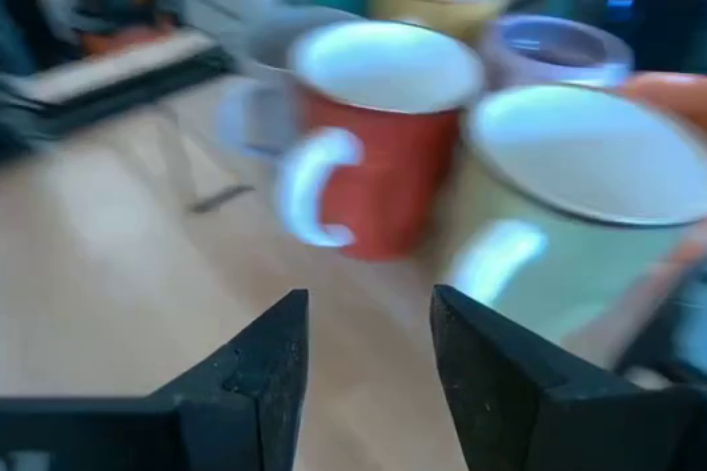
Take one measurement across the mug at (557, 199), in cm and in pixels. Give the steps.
Real size ≈ 8.2 cm
Edges: (471, 152), (663, 257)
Size in pixels = sqrt((663 - 471)^2 + (257 - 152)^2) = 219 px
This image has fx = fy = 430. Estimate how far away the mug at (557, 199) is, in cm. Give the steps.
Distance from the camera = focal length * real size / size in pixels = 430 * 8.2 / 219 = 16.1 cm
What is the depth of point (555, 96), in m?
0.204
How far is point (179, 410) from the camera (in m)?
0.037
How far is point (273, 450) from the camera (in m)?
0.067
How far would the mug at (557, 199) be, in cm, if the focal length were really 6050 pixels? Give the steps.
Distance from the camera = focal length * real size / size in pixels = 6050 * 8.2 / 219 = 226.5 cm
